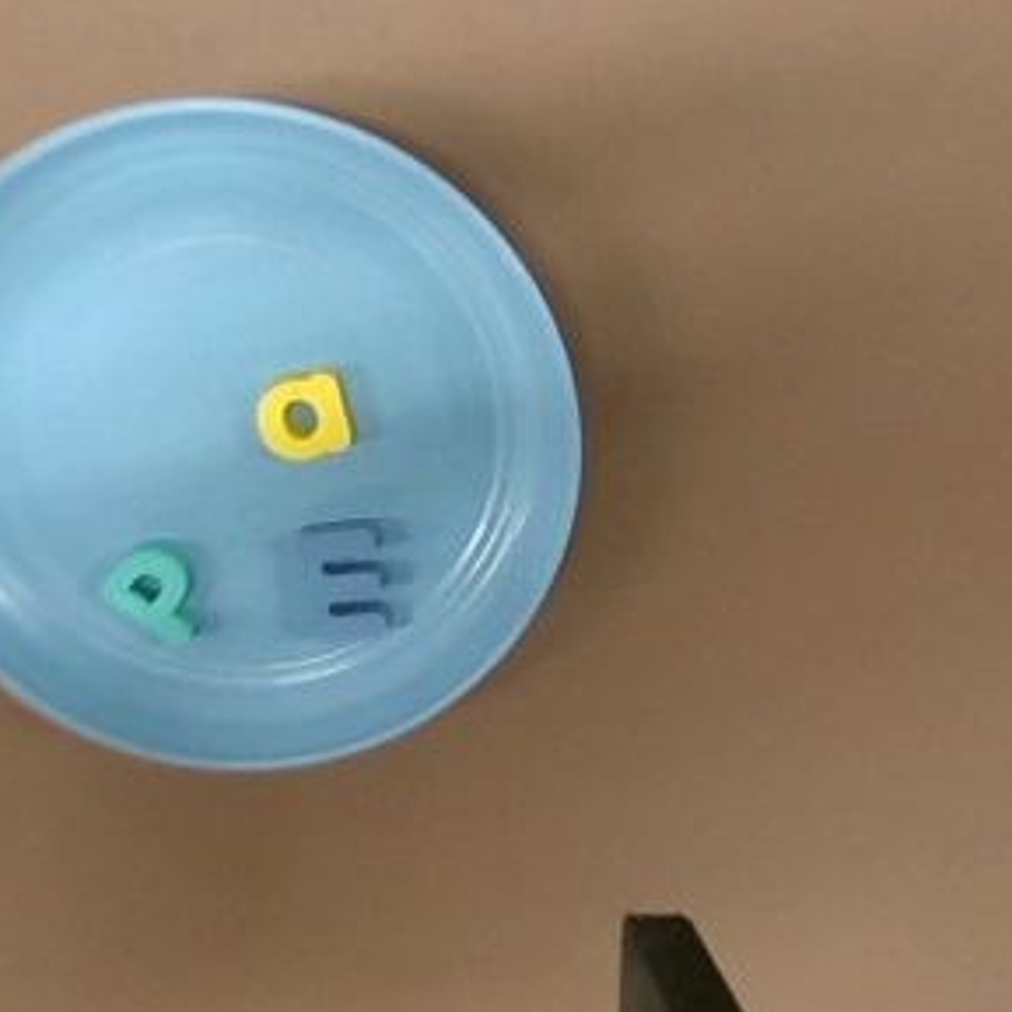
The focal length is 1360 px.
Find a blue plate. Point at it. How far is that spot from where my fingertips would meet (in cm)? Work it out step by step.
Where the fingertips would meet: at (226, 945), depth ≈ 16.4 cm
Blue plate: at (225, 418), depth ≈ 39.7 cm
Ahead = object depth − fingertip depth = 39.7 − 16.4 = 23.3 cm
Right of the fingertips ≈ -1.5 cm
Down from the fingertips ≈ -6.6 cm
Distance = √(ahead² + right² + down²) = √(23.3² + (-1.5)² + (-6.6)²) = 24.3 cm
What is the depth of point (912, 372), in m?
0.386
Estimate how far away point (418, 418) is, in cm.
39.2
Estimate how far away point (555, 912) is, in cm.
44.9
